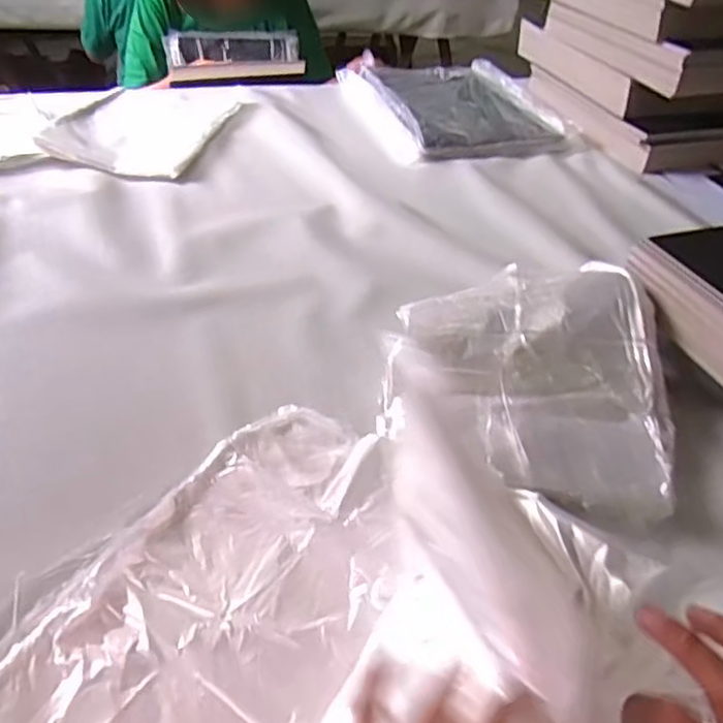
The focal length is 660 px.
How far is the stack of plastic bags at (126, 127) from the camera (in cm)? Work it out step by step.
Edges: (35, 141), (243, 101)
Physical size ≈ 33.4 cm
Apparent size = √((243 − 35)² + (141 − 101)²) = 212 px
Depth = focal length × physical size ÷ apparent size = 660 × 33.4 ÷ 212 = 104.0 cm
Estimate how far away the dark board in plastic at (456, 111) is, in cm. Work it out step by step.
Edges: (336, 76), (577, 143)
Physical size ≈ 43.9 cm
Apparent size = √((577 − 336)² + (143 − 76)²) = 250 px
Depth = focal length × physical size ÷ apparent size = 660 × 43.9 ÷ 250 = 115.9 cm
